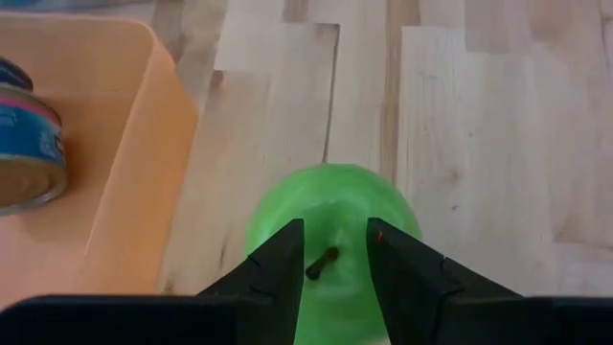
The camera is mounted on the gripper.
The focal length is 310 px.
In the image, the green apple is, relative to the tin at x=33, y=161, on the right.
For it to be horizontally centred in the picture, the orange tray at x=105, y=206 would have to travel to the right.
